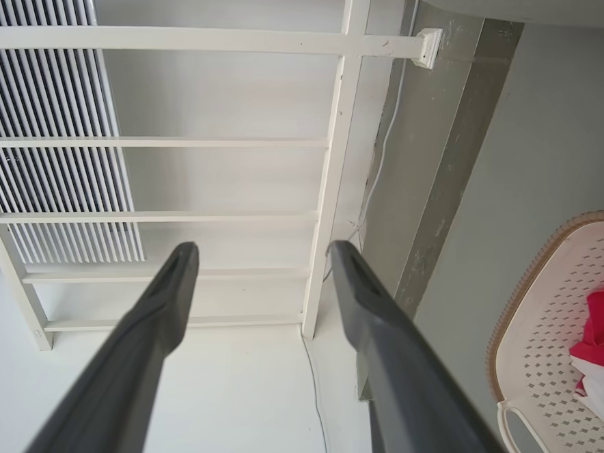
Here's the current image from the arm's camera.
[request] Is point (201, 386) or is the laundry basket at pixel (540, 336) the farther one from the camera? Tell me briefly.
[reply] It would be point (201, 386).
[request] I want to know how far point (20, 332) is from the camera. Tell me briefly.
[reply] Depth: 91.5 cm.
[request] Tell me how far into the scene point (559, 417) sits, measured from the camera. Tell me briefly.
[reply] Maybe 42.4 cm.
